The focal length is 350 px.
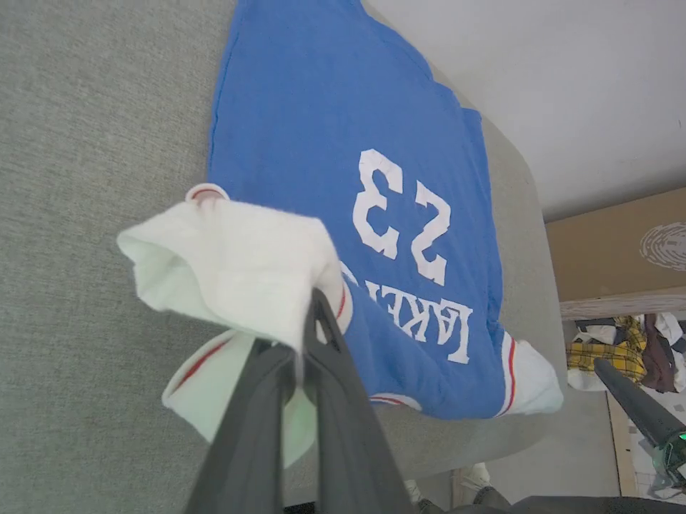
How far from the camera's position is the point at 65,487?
0.14 m

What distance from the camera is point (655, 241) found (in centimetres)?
86.7

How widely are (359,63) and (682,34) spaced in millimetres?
618

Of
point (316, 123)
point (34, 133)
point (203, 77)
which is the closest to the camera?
point (34, 133)

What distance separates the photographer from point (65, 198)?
147 millimetres

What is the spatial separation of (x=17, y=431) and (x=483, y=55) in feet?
2.48

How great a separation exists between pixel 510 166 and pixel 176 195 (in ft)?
1.86

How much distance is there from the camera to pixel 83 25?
0.529 ft

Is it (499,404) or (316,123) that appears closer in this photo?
(316,123)

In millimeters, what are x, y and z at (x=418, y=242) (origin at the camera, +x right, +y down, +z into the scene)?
(65, -13, 317)

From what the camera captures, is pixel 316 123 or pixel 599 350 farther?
pixel 599 350

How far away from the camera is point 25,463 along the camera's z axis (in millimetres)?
129

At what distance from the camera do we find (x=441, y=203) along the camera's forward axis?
359mm

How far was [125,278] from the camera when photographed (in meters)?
0.16

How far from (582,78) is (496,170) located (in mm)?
333

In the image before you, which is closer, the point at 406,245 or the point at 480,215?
the point at 406,245

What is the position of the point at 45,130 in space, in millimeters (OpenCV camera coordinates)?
(-134, -57, 144)

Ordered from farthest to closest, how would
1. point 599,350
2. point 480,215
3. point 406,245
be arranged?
1. point 599,350
2. point 480,215
3. point 406,245

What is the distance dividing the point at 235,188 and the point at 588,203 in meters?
1.24

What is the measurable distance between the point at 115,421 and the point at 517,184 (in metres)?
0.62

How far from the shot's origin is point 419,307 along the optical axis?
294 millimetres

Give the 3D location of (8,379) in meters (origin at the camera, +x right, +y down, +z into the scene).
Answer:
(-0.137, 0.051, 0.131)

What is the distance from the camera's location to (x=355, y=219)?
26.6 cm
